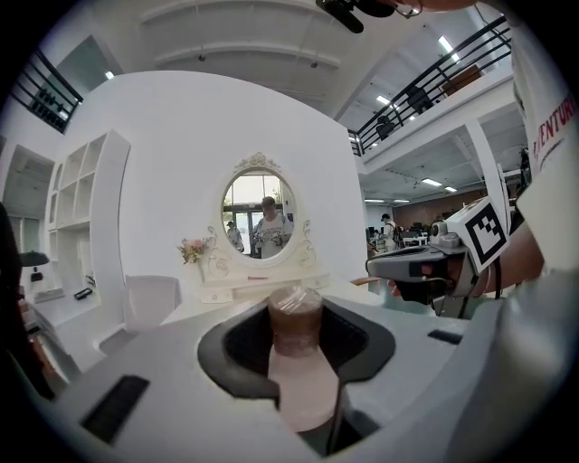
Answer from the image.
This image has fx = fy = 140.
- So is the spot at pixel [313, 115] further from the camera than 200 cm, would you say?
A. No B. Yes
- A
- So is the spot at pixel [412, 164] further from the camera than 600 cm, would you say?
A. Yes B. No
- B
- So is the spot at pixel [386, 161] further from the camera than 600 cm, would you say?
A. Yes B. No
- B
